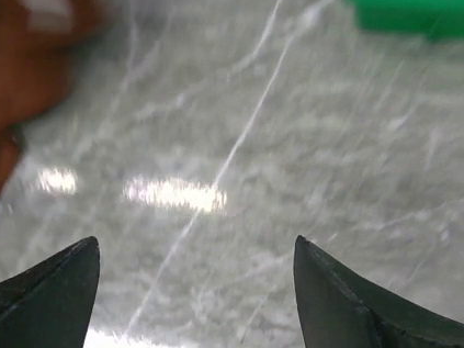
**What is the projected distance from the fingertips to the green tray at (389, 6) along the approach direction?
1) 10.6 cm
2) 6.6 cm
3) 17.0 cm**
3

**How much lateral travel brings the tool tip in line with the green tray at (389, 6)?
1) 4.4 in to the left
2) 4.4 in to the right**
2

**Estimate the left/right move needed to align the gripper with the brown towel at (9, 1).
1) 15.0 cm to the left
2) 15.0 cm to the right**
1

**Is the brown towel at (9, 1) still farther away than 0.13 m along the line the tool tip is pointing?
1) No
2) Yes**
2

